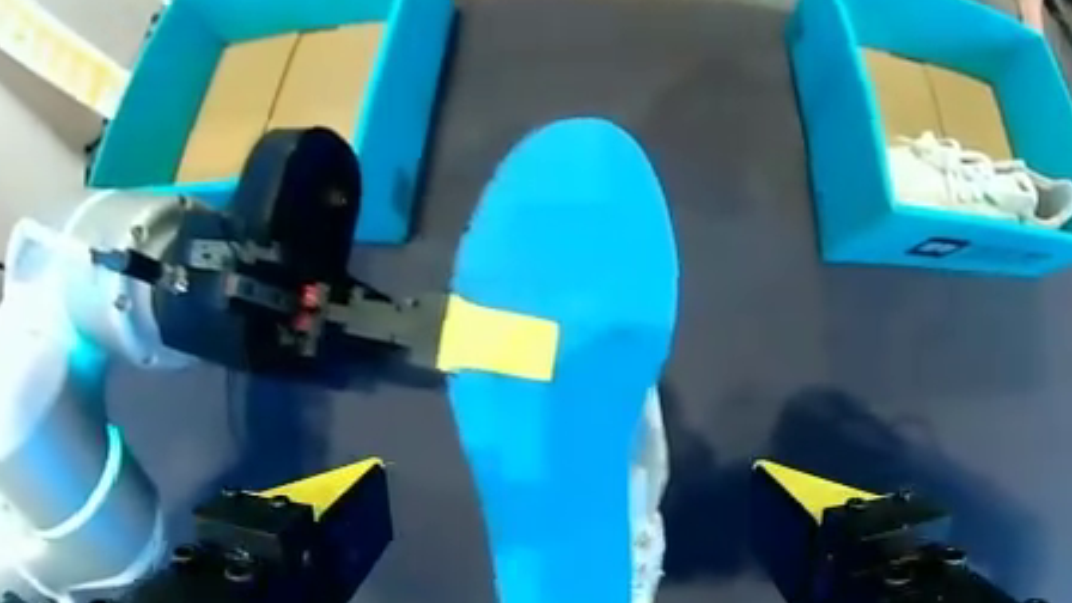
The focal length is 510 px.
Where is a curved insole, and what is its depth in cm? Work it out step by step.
Pixel: (570, 235)
Edge pixels: (450, 391), (644, 396)
Size in pixels = sqrt((644 - 450)^2 + (396 - 391)^2) = 194 px
Real size: about 7.3 cm
Distance = focal length * real size / size in pixels = 510 * 7.3 / 194 = 19.2 cm
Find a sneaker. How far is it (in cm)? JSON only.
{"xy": [649, 458], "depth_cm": 31.5}
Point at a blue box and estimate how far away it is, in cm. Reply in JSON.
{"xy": [857, 3], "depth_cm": 44.7}
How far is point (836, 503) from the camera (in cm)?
8.6
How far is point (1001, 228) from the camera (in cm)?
32.4
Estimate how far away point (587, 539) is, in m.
0.188
